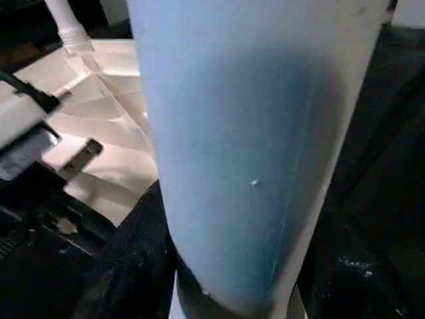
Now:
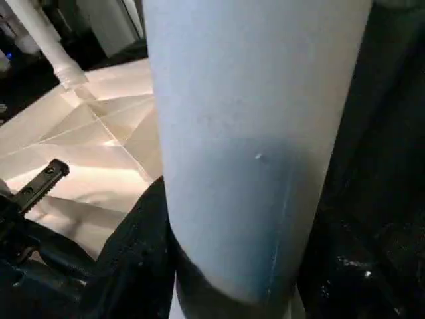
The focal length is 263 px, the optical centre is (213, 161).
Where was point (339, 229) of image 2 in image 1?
on the gripper
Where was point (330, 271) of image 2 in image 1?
on the gripper
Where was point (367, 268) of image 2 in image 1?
on the gripper
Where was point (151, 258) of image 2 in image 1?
on the gripper
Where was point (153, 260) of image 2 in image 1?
on the gripper
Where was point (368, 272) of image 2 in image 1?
on the gripper
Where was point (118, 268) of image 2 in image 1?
on the gripper
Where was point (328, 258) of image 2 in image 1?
on the gripper
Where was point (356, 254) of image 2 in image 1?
on the gripper
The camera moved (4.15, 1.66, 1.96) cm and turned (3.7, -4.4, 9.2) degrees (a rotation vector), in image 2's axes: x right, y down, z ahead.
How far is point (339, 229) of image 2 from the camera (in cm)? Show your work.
Match in image 1: it moves with the camera, so can't triangulate
Estimated depth ≈ 6.8 cm
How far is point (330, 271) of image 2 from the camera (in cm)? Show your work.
Match in image 1: it moves with the camera, so can't triangulate
Estimated depth ≈ 6.6 cm
